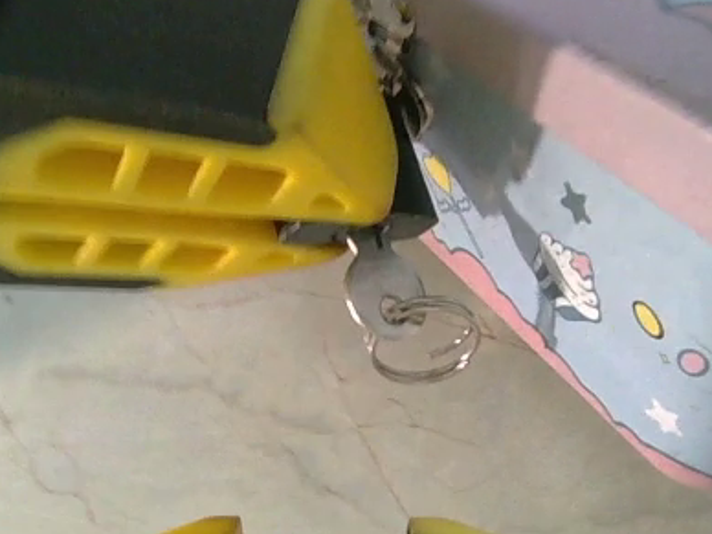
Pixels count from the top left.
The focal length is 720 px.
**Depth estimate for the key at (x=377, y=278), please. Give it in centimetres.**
12.7 centimetres

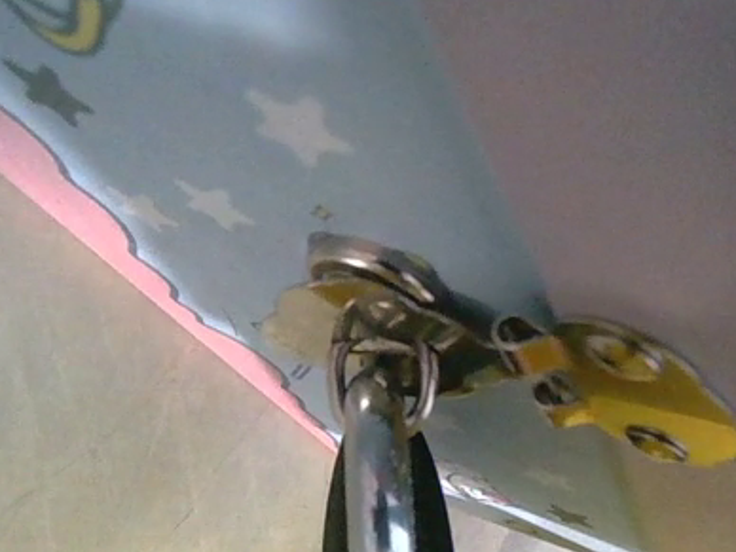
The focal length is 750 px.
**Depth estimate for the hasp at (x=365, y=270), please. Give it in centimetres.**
6.4 centimetres

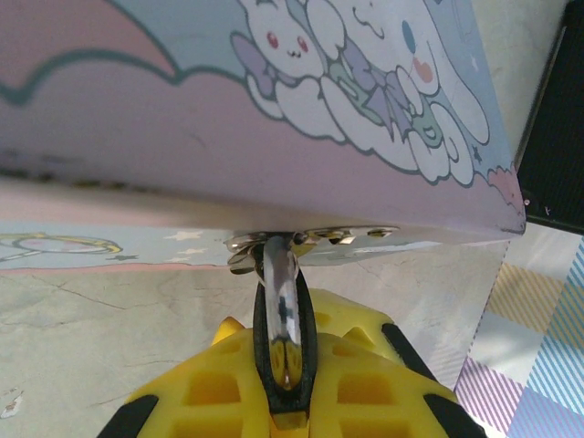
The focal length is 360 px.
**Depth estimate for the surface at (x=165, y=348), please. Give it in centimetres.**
18.7 centimetres

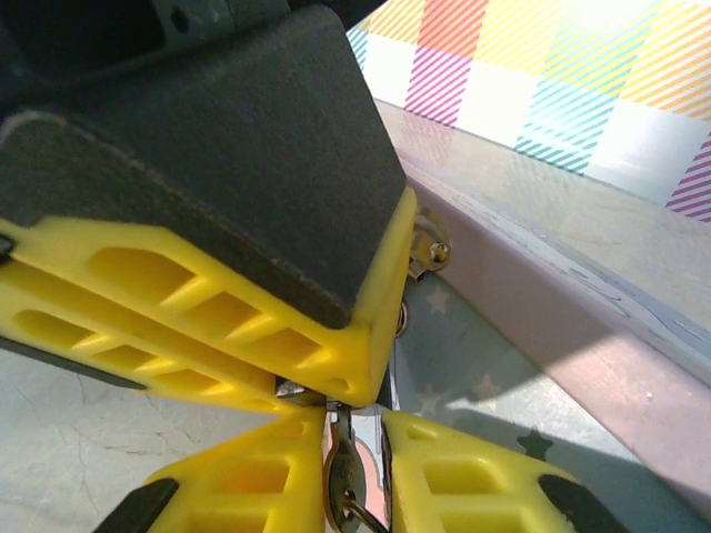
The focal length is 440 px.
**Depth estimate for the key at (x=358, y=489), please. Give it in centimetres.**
8.4 centimetres

